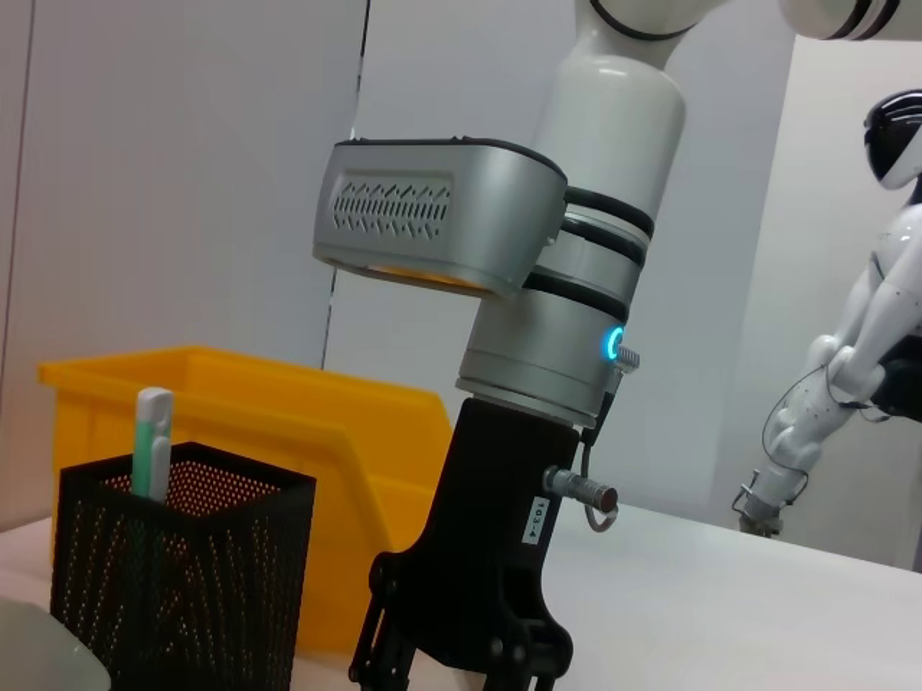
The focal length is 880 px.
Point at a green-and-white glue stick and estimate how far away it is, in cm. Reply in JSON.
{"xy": [151, 439], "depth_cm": 36.6}
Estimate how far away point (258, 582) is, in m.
0.35
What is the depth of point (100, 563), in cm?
33.2
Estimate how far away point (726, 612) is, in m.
0.58
